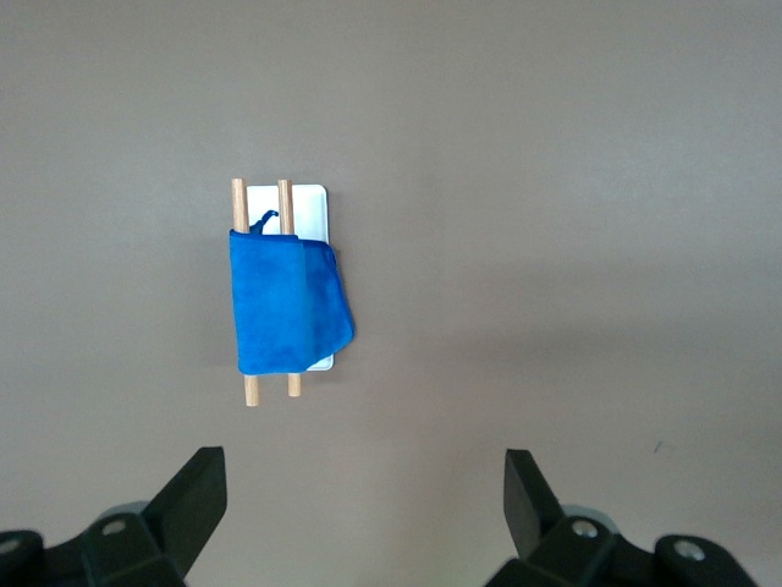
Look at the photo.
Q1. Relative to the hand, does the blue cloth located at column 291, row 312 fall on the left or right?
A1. left

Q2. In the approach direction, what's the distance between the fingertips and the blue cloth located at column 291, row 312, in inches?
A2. 14.0in

